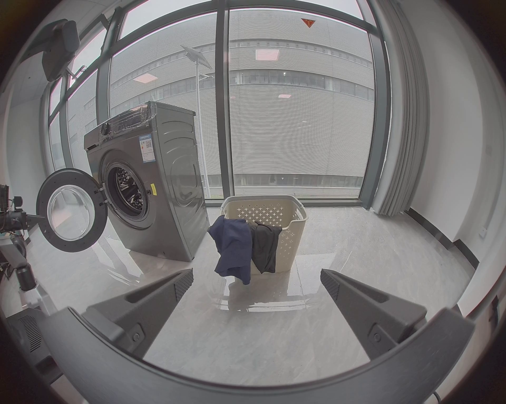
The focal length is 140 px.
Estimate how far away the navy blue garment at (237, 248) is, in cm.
53.1
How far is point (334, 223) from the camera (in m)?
1.061
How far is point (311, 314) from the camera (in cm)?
46.7
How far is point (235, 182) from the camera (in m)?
1.338
